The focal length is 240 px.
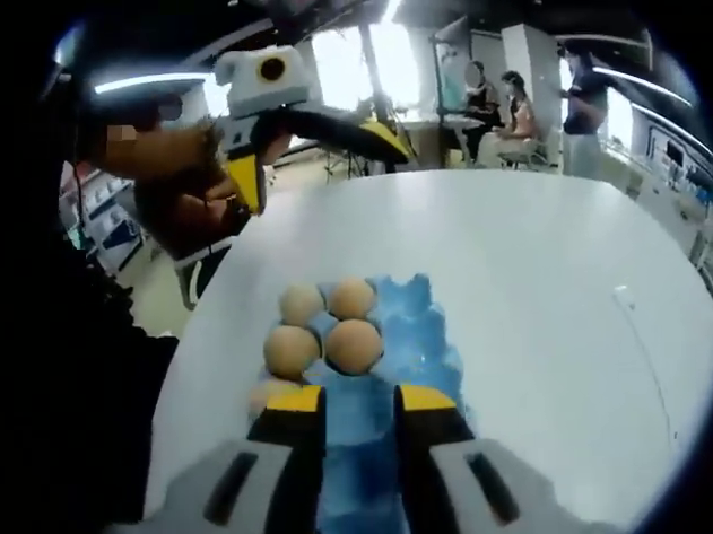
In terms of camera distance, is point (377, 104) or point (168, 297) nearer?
point (377, 104)

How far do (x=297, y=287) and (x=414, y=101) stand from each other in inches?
131.01

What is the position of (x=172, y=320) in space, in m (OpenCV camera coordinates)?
(-1.405, 0.389, 1.376)

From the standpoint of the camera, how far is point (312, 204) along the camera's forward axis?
459mm

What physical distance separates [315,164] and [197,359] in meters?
4.029

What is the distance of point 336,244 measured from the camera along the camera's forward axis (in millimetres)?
329

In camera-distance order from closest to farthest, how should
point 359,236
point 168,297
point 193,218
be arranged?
point 359,236
point 193,218
point 168,297

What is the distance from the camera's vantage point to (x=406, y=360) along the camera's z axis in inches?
6.00

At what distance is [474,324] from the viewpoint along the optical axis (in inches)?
7.56

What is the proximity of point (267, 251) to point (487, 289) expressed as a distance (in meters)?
0.306

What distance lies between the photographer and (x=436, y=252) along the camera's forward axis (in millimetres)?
281

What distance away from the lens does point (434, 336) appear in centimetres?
16.6

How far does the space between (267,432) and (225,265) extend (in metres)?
0.338

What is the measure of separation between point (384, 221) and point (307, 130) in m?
0.198

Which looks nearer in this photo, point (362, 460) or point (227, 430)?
point (362, 460)

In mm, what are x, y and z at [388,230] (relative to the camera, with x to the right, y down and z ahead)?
(45, -52, 336)

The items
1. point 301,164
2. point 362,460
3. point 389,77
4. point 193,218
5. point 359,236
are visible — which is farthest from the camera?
point 301,164

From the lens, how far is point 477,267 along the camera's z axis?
24.9 centimetres

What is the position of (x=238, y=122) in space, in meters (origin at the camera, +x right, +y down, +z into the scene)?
(-0.108, -0.133, 0.169)

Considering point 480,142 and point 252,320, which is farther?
point 480,142

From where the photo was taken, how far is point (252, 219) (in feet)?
1.527

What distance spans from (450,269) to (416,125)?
183.0 centimetres

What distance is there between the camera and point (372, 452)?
105 millimetres
